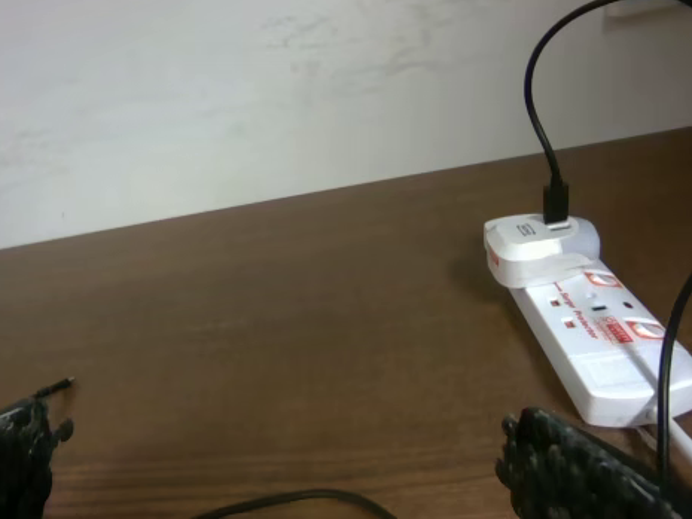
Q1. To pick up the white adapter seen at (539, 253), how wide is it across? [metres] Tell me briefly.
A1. In reality, the white adapter seen at (539, 253) is 0.050 m wide.

